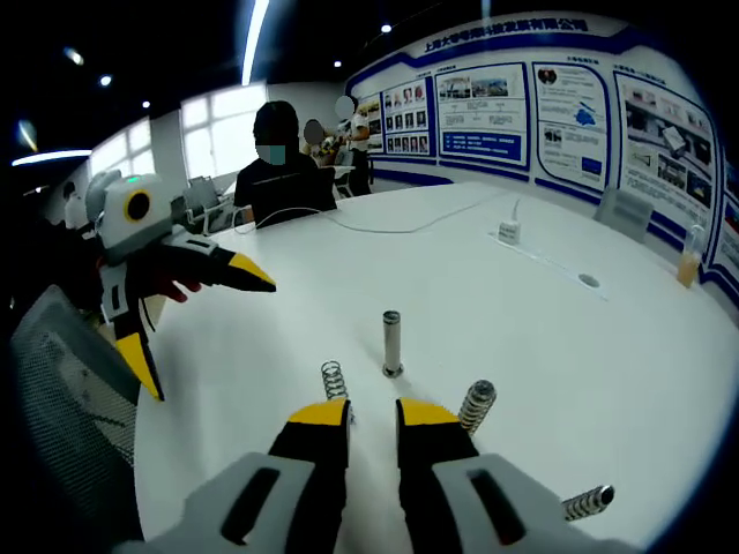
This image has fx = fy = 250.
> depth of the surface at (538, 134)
141.3 centimeters
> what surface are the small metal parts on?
A smooth white tabletop.
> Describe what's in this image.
A fisheye view over a white table with small metal springs and a pin in front of yellow-tipped gripper jaws, a second similar gripper at left, and people and wall posters in the background.
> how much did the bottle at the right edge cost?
Can't tell from a photo.
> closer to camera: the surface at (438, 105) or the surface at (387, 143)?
the surface at (438, 105)
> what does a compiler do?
It translates source code into a lower-level form, such as machine code, that a computer can run.
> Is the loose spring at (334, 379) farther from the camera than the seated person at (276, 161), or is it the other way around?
the seated person
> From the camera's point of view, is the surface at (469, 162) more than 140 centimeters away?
yes
